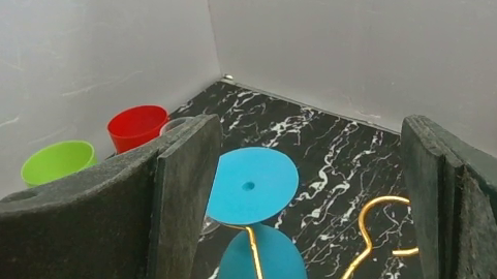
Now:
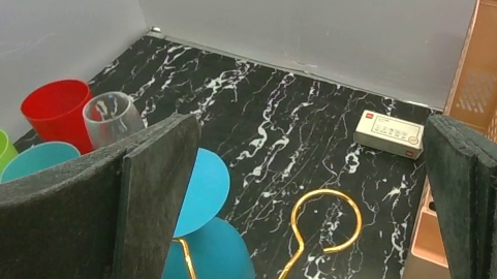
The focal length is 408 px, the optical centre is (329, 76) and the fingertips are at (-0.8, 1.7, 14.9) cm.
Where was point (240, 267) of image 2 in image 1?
out of view
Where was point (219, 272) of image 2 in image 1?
out of view
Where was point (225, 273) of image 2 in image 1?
out of view
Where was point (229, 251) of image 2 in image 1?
[290, 266]
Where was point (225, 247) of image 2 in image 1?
[286, 260]
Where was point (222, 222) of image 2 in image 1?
[284, 235]
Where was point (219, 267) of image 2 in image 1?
[279, 277]
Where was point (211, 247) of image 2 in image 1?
[272, 254]
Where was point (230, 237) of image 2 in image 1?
[291, 251]
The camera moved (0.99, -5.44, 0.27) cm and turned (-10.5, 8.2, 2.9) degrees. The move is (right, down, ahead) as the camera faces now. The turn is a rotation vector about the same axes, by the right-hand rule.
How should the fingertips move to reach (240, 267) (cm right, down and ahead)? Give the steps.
Match in image 1: out of view, so can't triangulate
Estimated depth ≈ 35.9 cm
Right of the camera ≈ -7.9 cm
Down from the camera ≈ 17.0 cm
From the fingertips = (right, down, depth) − fingertips = (-7.9, 17.0, 35.9) − (-0.8, 1.7, 14.9) = (-7.1, 15.3, 21.0) cm
Would the fingertips close on that exact spot? no
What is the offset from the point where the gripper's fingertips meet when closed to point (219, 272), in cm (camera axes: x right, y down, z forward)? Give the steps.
Match in image 1: out of view, so can't triangulate
Estimated depth ≈ 33.6 cm
Right of the camera ≈ -9.1 cm
Down from the camera ≈ 16.3 cm
From the fingertips = (right, down, depth) − fingertips = (-9.1, 16.3, 33.6) − (-0.8, 1.7, 14.9) = (-8.3, 14.6, 18.7) cm
Would the fingertips close on that exact spot? no
